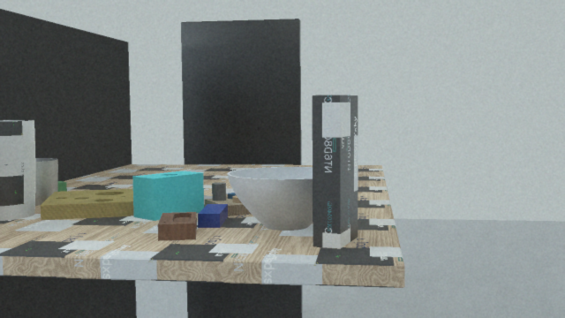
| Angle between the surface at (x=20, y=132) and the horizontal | 90 degrees |
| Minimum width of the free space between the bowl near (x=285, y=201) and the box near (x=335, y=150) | 0.2 in |
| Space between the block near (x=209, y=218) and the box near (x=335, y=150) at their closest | 7.5 in |
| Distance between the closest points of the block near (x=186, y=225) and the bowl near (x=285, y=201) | 2.8 in |
